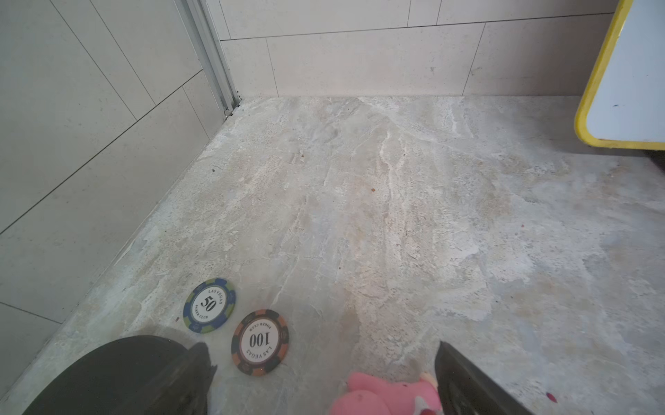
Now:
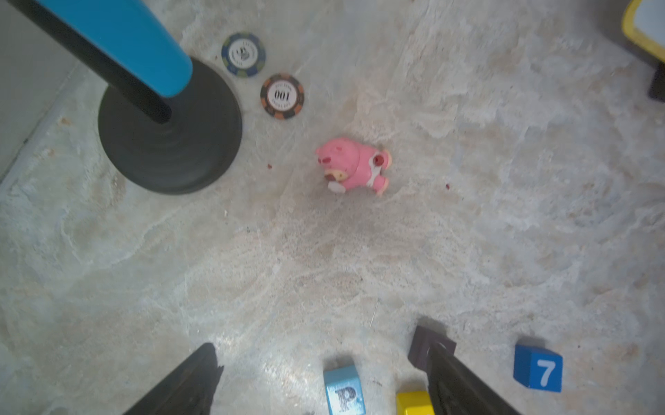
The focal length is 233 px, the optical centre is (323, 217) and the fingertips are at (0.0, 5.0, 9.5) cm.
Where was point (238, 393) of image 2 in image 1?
out of view
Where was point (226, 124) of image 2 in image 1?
out of view
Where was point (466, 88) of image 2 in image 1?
[474, 245]
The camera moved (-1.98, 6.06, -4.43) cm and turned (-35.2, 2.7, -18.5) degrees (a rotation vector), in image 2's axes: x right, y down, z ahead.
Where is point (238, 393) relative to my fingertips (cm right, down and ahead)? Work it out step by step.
In image 1: out of view, so can't triangulate
Depth ≈ 19.2 cm
Right of the camera ≈ -7.0 cm
Down from the camera ≈ 13.6 cm
Offset = (right, down, depth) - fingertips = (-7.0, 13.6, 19.2) - (0.0, 5.0, 9.5) = (-7.0, 8.6, 9.7) cm
Between the fingers? no
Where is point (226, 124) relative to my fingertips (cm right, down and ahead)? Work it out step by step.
In image 1: out of view, so can't triangulate
Depth ≈ 19.7 cm
Right of the camera ≈ -8.2 cm
Down from the camera ≈ -7.4 cm
Offset = (right, down, depth) - fingertips = (-8.2, -7.4, 19.7) - (0.0, 5.0, 9.5) = (-8.2, -12.4, 10.2) cm
Between the fingers? no
